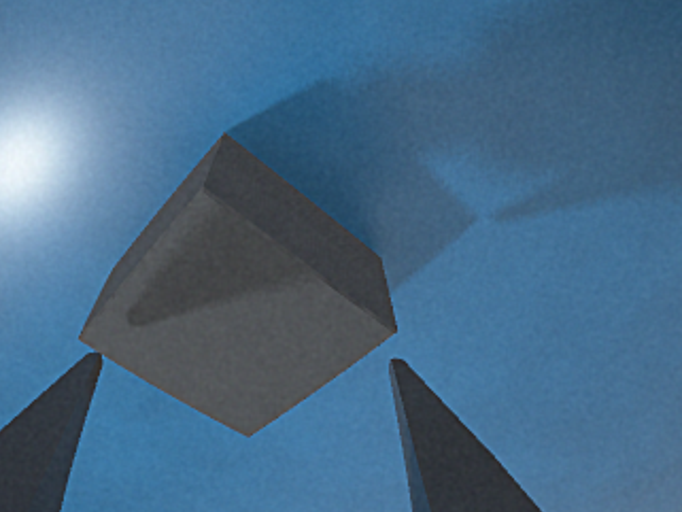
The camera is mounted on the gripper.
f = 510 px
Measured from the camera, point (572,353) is 19.6cm away.
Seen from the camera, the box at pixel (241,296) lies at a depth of 12.1cm.
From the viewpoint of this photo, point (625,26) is 12.3cm away.
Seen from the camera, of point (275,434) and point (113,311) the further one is point (275,434).
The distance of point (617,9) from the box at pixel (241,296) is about 13.3cm.
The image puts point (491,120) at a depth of 13.8cm.
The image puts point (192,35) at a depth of 11.9cm.
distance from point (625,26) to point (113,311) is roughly 16.6cm
